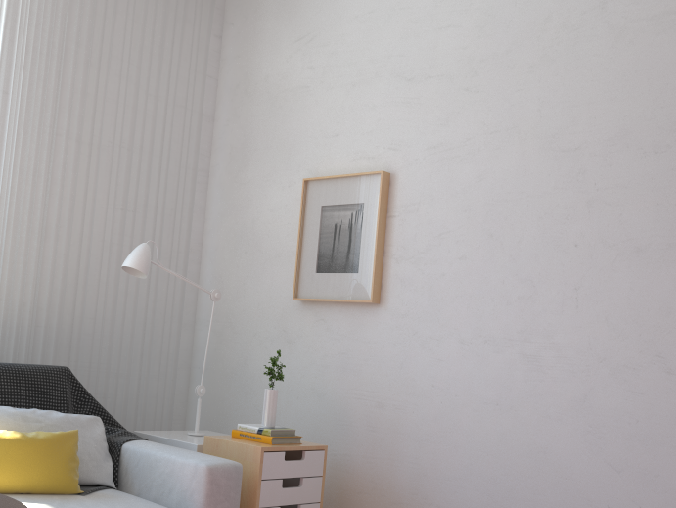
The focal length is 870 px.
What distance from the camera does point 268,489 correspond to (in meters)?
2.97

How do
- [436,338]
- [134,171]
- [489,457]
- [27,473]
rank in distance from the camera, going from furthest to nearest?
[134,171] → [436,338] → [489,457] → [27,473]

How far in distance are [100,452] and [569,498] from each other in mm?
1579

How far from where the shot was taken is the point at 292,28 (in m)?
3.99

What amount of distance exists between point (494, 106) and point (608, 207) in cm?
60

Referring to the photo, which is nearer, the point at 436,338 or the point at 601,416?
the point at 601,416

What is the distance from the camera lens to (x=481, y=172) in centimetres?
322

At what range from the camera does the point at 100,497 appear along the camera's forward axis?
8.83 ft

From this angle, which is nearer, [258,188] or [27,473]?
[27,473]

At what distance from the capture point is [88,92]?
3648 mm

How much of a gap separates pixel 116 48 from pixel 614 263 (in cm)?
224

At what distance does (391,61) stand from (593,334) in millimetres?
1402

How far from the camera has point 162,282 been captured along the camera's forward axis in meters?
3.91

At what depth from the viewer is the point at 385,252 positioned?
346 centimetres

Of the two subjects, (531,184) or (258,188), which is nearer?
(531,184)

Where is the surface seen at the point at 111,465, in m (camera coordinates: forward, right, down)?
(2.96, -0.79, 0.74)

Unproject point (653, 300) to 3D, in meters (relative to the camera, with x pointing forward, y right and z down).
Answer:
(2.75, 0.97, 0.14)

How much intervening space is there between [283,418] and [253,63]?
1.67 m

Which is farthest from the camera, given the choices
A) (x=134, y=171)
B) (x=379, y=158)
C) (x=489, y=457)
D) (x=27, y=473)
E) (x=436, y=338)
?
(x=134, y=171)

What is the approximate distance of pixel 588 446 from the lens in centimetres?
281

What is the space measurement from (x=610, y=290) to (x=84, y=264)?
2.07m

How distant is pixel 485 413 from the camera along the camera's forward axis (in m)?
3.07

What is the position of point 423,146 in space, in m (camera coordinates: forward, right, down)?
(3.41, 0.33, -0.41)
